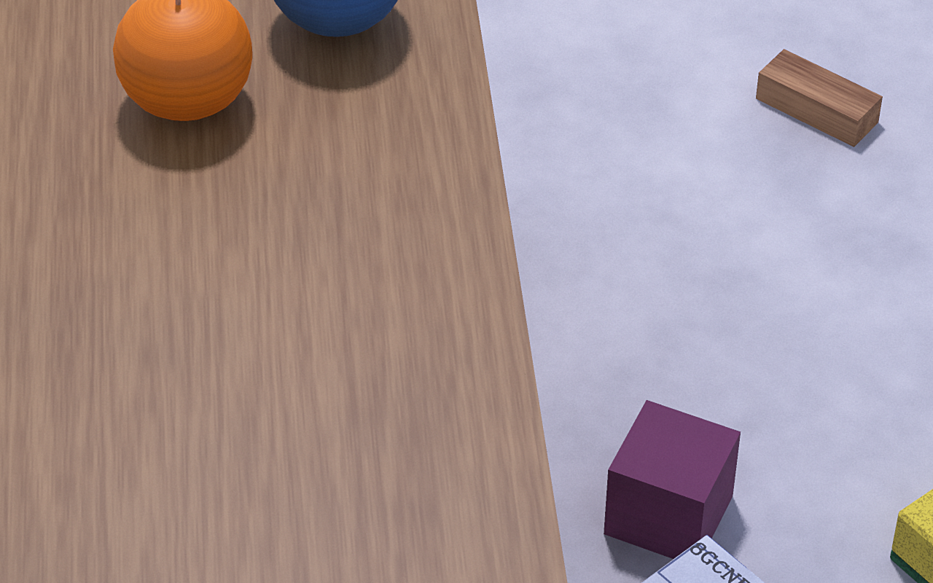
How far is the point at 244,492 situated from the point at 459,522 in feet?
0.281

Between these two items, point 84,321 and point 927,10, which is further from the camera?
point 927,10

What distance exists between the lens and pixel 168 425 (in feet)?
3.463

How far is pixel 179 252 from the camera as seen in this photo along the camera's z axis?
1.123 m

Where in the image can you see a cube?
[670,480]

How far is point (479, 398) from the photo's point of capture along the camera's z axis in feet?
3.498

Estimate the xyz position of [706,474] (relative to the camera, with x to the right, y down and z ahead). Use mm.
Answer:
(113, 87, 1242)

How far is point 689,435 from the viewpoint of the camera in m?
1.259

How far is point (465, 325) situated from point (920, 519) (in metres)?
0.276

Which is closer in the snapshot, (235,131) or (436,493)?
(436,493)

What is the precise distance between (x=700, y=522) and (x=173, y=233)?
29.3 centimetres

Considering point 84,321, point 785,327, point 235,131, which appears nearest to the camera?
point 84,321

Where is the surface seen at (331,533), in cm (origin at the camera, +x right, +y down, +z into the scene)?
(-5.2, 9.4, 101.7)

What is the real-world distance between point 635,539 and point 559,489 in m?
0.050

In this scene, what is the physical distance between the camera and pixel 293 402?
1.064 m

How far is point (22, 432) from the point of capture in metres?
1.052

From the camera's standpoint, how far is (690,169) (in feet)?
4.786

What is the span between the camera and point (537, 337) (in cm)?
137.0
